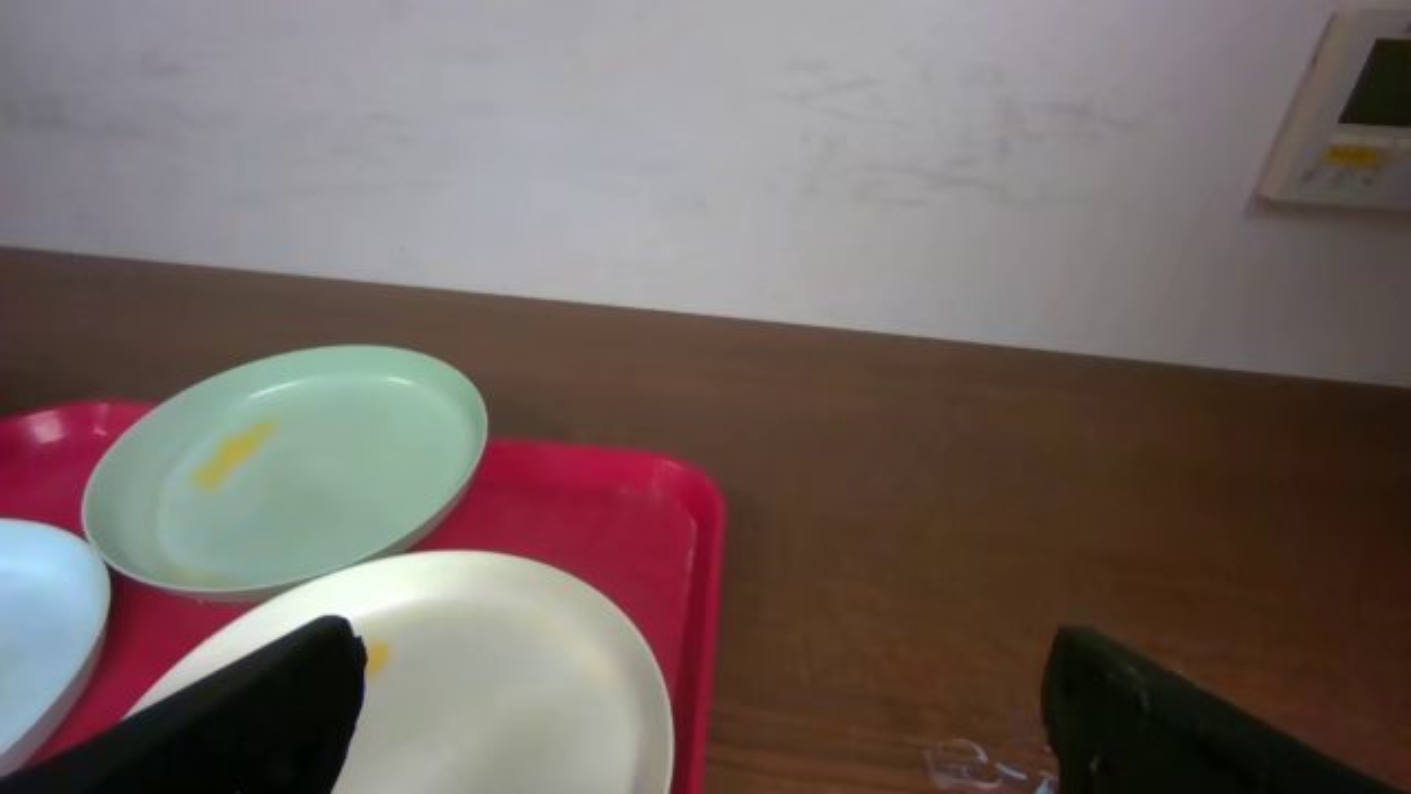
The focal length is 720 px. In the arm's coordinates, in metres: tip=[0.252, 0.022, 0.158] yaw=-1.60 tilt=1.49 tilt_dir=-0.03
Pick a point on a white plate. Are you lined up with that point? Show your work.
White plate: pixel (51, 565)
Spot straight below the gripper: below the picture
Error right in the picture ≈ -0.280 m
Error up in the picture ≈ 0.167 m
Picture right, in the arm's axes = (cos(yaw), sin(yaw)) = (cos(-1.60), sin(-1.60)) = (-0.029, -1.000)
Picture up, in the arm's axes = (-sin(yaw), cos(yaw)) = (1.000, -0.029)
Move = error right × picture right + error up × picture up = -0.280 × (-0.029, -1.000) + 0.167 × (1.000, -0.029) = (0.175, 0.275) m
Goal = tip + move = (0.252, 0.022) + (0.175, 0.275) = (0.427, 0.297) m
Distance to move = √(0.175² + 0.275²) = 0.326 m
Lined up (within 0.02 m)? 0.326 ≥ 0.02, so no
